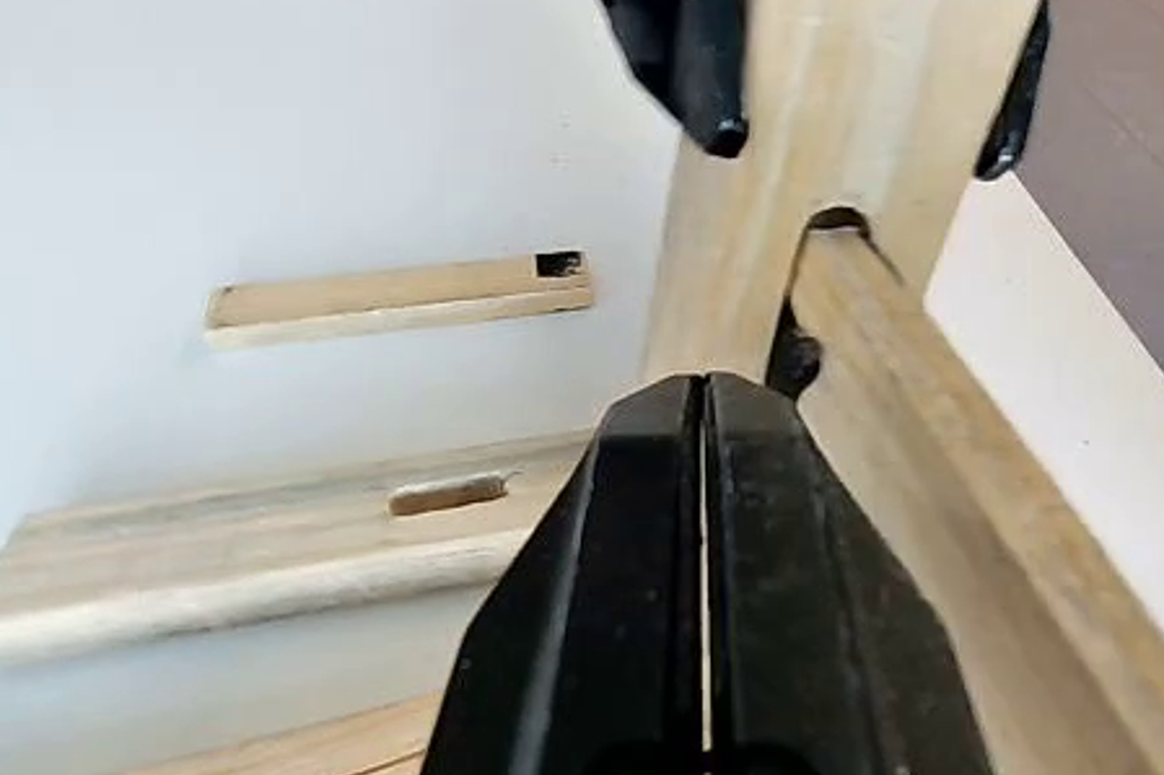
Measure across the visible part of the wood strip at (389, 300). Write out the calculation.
Physical size: about 12.6 cm
Edge pixels: (206, 320), (590, 279)
Apparent size = sqrt((590 - 206)^2 + (320 - 279)^2) = 386 px
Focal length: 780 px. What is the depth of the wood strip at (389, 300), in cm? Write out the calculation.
Depth = focal length * physical size / apparent size = 780 * 12.6 / 386 = 25.5 cm
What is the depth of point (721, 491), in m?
0.069
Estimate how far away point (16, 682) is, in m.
0.180
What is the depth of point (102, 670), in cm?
18.4
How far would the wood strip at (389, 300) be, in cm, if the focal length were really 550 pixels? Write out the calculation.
Depth = focal length * physical size / apparent size = 550 * 12.6 / 386 = 18.0 cm
